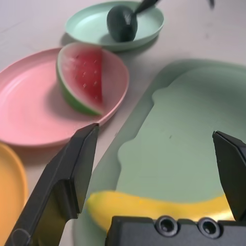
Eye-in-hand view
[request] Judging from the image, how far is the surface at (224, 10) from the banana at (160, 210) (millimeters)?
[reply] 499 millimeters
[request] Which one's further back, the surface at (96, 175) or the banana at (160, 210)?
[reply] the surface at (96, 175)
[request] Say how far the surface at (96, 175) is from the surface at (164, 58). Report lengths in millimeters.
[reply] 238 millimeters
